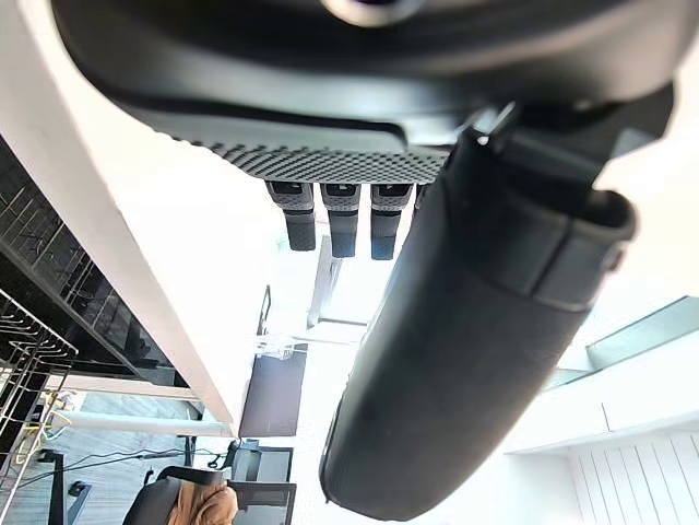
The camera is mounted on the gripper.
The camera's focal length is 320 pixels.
nearer to lens (the point at column 499, row 249 / the point at column 142, row 284): the point at column 499, row 249
the point at column 476, row 362 distance from lens: 2.0 inches
range to the point at column 463, row 190: 1.9 inches
how much farther the point at column 99, row 247 is than the point at column 38, row 45: 4.0 inches
the point at column 368, row 100 depth value: 1.8 inches
